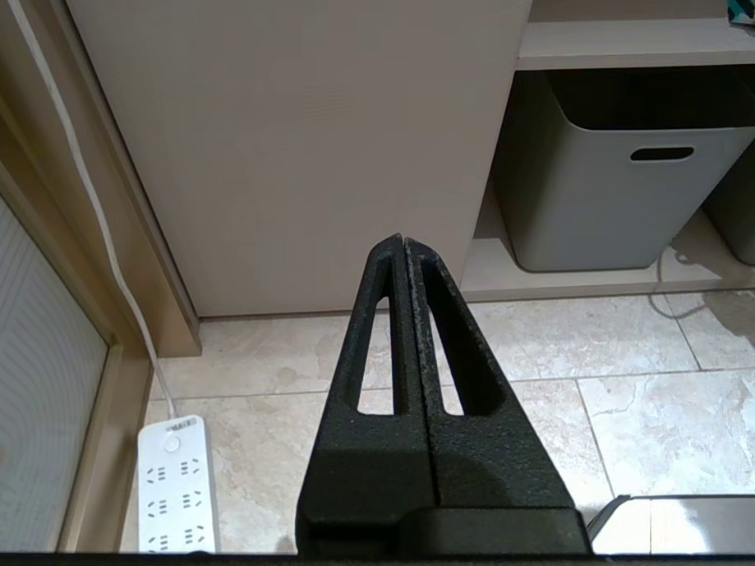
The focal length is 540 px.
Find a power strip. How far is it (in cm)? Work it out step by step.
Position in the image: (176, 474)
Opposite edges: (138, 487), (212, 483)
Size in pixels = sqrt((212 - 138)**2 + (487 - 483)**2) = 74 px
True size ~ 9.5 cm
Distance from the camera = focal length * true size / size in pixels = 540 * 9.5 / 74 = 69.3 cm
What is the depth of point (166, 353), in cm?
80.5
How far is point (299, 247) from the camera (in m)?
0.714
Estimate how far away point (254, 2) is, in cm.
44.8
